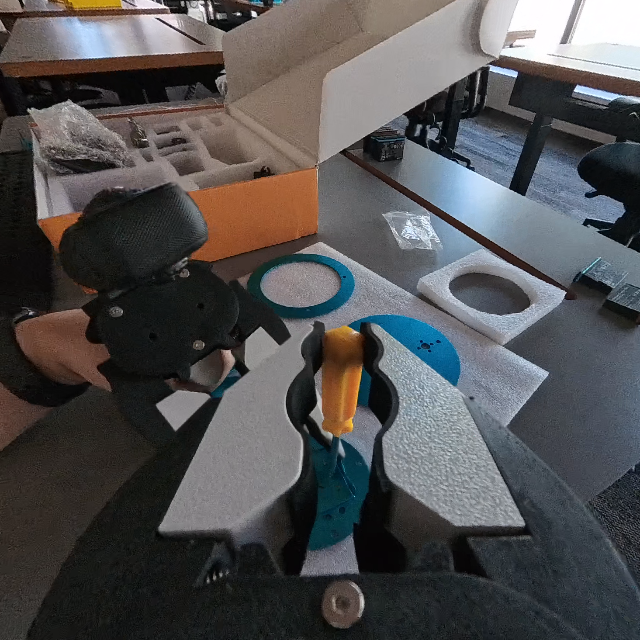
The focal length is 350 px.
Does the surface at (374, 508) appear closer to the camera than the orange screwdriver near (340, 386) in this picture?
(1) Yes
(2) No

2

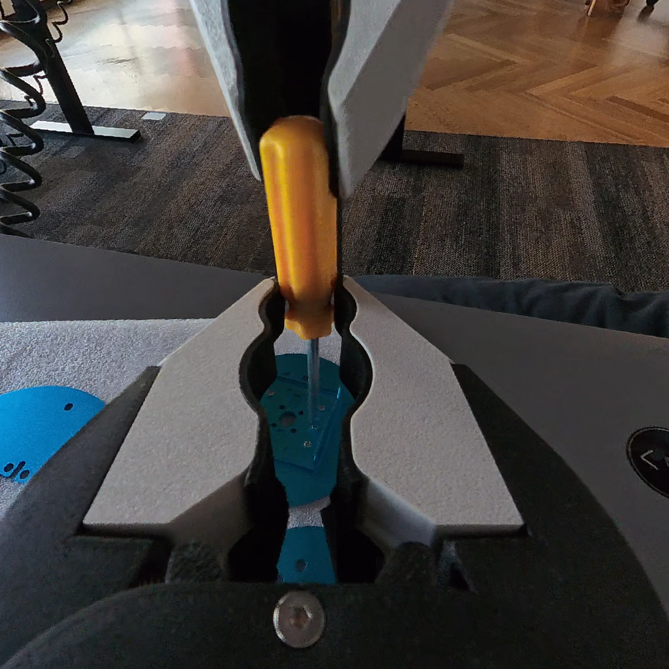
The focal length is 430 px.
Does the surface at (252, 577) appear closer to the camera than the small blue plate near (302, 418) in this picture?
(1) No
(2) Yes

2

